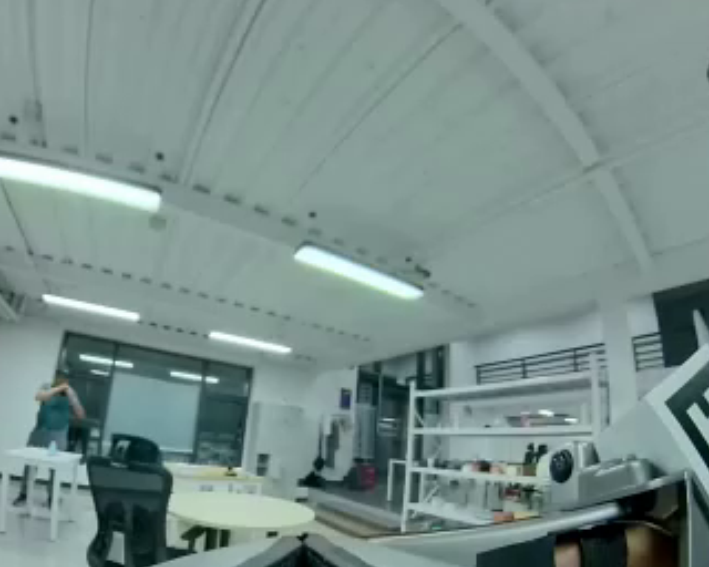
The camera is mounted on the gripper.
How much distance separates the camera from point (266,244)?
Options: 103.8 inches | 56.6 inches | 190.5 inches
103.8 inches
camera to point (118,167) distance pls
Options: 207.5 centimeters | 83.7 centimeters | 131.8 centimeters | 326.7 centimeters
207.5 centimeters
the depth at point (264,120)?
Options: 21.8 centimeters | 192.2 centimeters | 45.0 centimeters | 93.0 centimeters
192.2 centimeters
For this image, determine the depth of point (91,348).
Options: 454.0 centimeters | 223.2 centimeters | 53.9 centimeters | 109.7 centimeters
454.0 centimeters
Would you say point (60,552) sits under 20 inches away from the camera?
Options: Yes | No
No
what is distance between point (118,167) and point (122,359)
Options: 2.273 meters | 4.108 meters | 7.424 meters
4.108 meters
